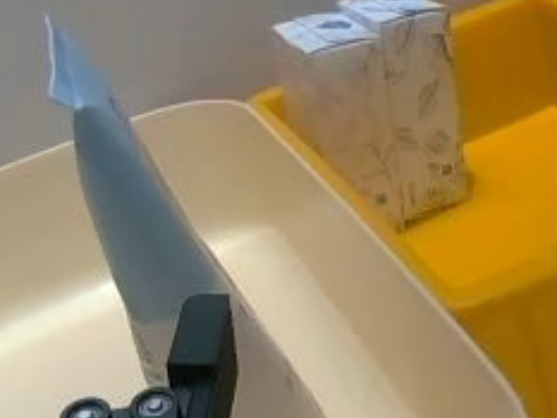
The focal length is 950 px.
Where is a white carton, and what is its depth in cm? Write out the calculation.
Location: (328, 53)
Edges: (296, 126), (386, 115)
Apparent size = √((386 - 296)² + (126 - 115)²) = 91 px
True size ≈ 4.2 cm
Distance = focal length × true size / apparent size = 950 × 4.2 / 91 = 43.8 cm
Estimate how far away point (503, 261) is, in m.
0.411
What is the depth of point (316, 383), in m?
0.368
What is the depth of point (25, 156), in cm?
45.8
